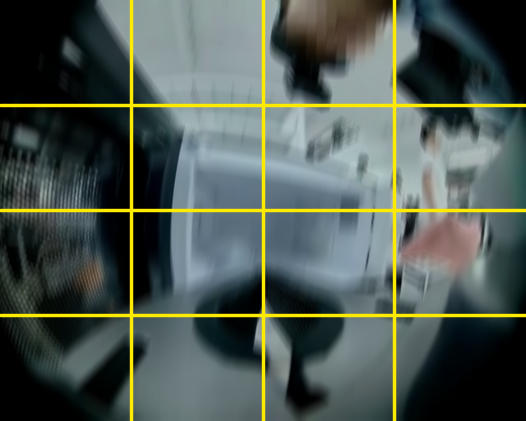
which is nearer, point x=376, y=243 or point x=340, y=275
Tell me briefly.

Point x=376, y=243 is nearer.

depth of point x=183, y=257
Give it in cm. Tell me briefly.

Maybe 10.9 cm.

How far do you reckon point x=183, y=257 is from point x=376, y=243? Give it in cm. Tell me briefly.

31.5 cm

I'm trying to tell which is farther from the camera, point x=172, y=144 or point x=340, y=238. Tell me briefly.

Point x=340, y=238 is the farther one.

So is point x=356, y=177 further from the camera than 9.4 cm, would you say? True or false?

true

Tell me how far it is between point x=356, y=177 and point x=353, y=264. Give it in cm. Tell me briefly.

Best guess: 16.7 cm.

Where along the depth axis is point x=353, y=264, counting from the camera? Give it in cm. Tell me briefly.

Roughly 20.3 cm from the viewpoint.

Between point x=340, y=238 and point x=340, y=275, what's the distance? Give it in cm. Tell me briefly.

Roughly 7.9 cm in a straight line.

